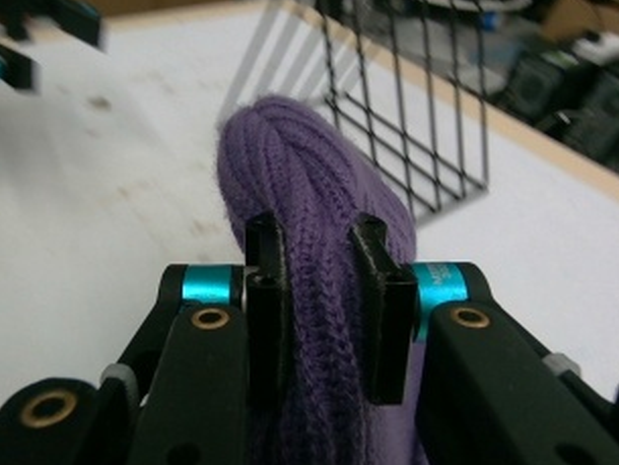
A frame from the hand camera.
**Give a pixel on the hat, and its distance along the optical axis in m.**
313,191, 0.114 m

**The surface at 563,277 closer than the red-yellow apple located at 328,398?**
I don't see the red-yellow apple anywhere in the frame.

